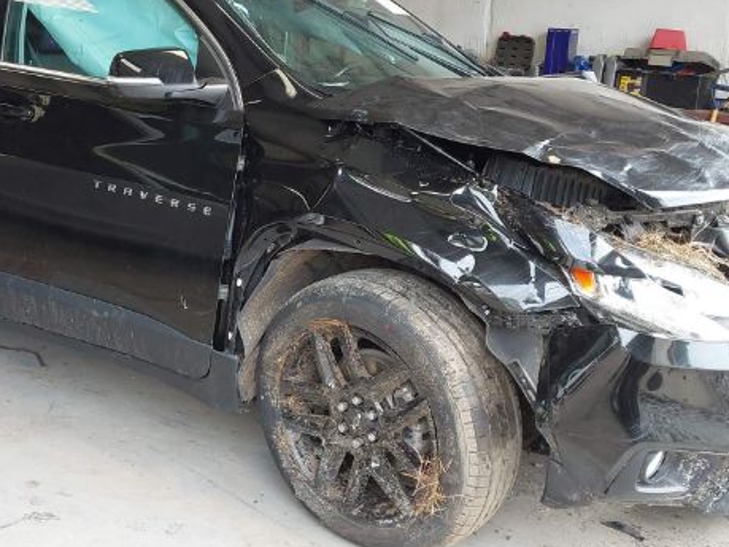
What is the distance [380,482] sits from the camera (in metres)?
2.66

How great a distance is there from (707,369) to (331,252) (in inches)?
40.8

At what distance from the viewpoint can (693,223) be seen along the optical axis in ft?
8.64

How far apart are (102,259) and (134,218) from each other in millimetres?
188

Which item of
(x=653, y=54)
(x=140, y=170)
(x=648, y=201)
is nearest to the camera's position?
(x=648, y=201)

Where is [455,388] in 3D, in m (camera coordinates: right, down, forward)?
(0.22, 0.28, 2.46)

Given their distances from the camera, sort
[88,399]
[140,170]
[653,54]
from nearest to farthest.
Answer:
[140,170] → [88,399] → [653,54]

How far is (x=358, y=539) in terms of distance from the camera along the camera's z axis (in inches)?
107

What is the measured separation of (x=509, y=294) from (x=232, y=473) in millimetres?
1236

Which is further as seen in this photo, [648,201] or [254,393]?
[254,393]

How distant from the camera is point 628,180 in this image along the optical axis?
2.34 meters

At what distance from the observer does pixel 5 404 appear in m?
3.44

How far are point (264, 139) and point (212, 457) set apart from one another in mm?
1149

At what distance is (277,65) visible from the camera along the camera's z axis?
273cm

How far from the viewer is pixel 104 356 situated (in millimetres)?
3050

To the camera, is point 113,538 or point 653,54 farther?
point 653,54

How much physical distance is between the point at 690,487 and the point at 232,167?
4.62 feet

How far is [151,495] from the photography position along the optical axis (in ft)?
9.65

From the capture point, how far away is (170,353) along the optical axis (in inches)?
113

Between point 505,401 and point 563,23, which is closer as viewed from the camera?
point 505,401

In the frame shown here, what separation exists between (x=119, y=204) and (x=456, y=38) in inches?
239

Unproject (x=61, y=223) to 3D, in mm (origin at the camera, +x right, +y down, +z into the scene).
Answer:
(-947, -154, 2957)

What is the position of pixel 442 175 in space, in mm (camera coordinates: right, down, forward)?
(194, -248, 2472)
